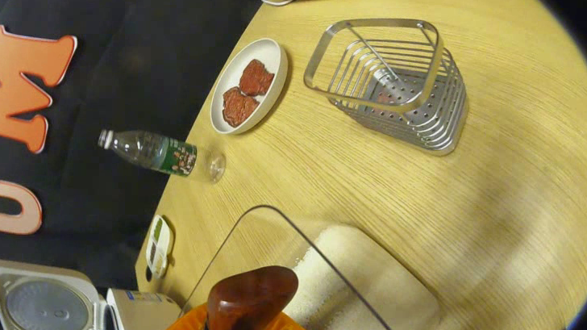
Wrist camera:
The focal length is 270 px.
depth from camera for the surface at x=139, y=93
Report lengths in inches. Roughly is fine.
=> around 23 in
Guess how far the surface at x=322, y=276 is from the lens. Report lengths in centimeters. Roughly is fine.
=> around 25 cm
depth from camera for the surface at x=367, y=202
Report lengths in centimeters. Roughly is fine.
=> around 25 cm
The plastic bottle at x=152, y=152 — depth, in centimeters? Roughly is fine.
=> around 36 cm
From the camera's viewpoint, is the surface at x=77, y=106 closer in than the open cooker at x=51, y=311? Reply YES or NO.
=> NO
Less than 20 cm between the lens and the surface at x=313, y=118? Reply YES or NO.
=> NO
